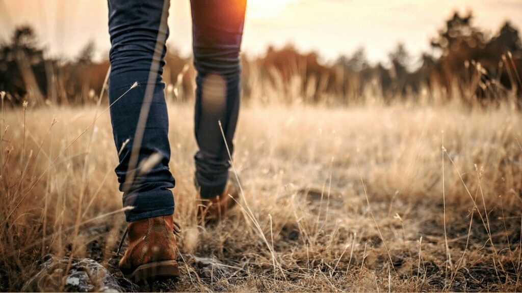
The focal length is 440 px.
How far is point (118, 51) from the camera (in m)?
0.748
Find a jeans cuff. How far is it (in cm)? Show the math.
Pixel: (148, 213)
Opposite edges: (125, 216), (173, 210)
Span in the image = sqrt((173 - 125)^2 + (216 - 210)^2) = 48 px
Real span ≈ 8.0 cm
Depth = focal length * real span / span in the image = 440 * 8.0 / 48 = 73.3 cm
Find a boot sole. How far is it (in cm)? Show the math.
Pixel: (155, 271)
Opposite edges: (125, 276), (177, 267)
Span in the image = sqrt((177 - 125)^2 + (276 - 267)^2) = 53 px
Real span ≈ 8.6 cm
Depth = focal length * real span / span in the image = 440 * 8.6 / 53 = 71.4 cm
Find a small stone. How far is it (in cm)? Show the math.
Pixel: (74, 277)
Opposite edges: (26, 283), (114, 278)
Span in the image = sqrt((114 - 26)^2 + (283 - 278)^2) = 88 px
Real span ≈ 13.7 cm
Depth = focal length * real span / span in the image = 440 * 13.7 / 88 = 68.5 cm
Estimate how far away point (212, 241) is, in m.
0.984
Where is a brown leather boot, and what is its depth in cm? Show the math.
Pixel: (150, 249)
Opposite edges: (137, 281), (164, 215)
Span in the image = sqrt((164 - 137)^2 + (281 - 215)^2) = 71 px
Real span ≈ 11.8 cm
Depth = focal length * real span / span in the image = 440 * 11.8 / 71 = 73.1 cm
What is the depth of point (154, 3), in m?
0.733
